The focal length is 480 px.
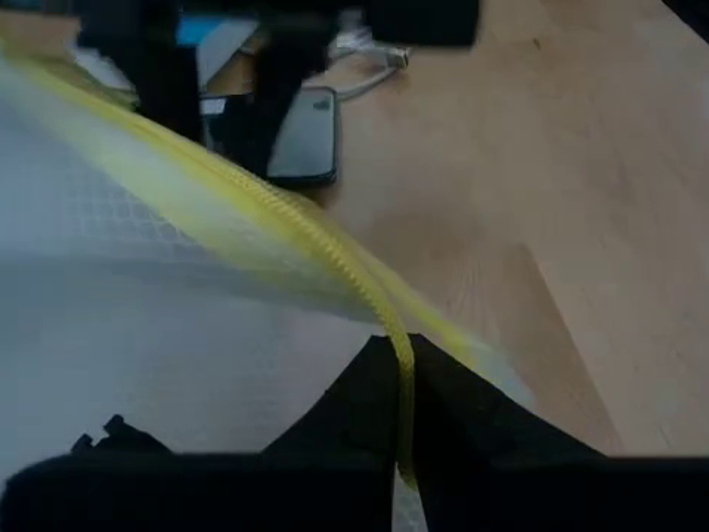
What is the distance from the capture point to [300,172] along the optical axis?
249 mm

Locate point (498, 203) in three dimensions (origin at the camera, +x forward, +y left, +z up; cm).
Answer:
(23.6, -7.1, 3.1)

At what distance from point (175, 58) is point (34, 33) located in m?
0.285

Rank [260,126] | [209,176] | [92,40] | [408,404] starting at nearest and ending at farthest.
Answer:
[408,404] → [209,176] → [92,40] → [260,126]

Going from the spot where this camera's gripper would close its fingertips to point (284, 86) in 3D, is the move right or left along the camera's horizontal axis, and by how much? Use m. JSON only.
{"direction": "left", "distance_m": 0.036}

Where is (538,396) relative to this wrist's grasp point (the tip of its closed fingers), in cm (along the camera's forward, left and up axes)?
(7.1, -6.0, -3.0)

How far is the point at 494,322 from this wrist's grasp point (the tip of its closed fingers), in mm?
103

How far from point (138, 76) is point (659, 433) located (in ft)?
0.744

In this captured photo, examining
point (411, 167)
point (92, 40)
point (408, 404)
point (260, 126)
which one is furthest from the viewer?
point (411, 167)

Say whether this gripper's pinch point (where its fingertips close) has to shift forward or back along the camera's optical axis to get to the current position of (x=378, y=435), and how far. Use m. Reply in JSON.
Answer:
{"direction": "back", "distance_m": 0.048}

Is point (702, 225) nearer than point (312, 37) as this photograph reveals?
No

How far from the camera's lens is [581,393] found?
18.0 cm

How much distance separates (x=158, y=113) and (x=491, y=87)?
7.67 inches

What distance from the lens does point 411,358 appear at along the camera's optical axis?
0.295ft

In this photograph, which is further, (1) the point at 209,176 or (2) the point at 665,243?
(2) the point at 665,243

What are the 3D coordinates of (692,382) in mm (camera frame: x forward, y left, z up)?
(179, -128, -44)

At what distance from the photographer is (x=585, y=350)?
0.622 ft

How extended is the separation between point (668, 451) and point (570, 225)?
0.338 feet

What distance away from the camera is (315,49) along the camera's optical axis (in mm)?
176

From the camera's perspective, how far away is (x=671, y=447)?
0.167 meters

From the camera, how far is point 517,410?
0.226ft

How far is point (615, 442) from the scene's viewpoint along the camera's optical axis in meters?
0.169

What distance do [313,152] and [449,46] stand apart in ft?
0.355

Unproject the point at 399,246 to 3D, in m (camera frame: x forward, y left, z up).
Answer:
(0.226, -0.021, 0.009)

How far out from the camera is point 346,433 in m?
0.062

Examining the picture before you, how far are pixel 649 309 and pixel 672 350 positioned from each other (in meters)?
0.019
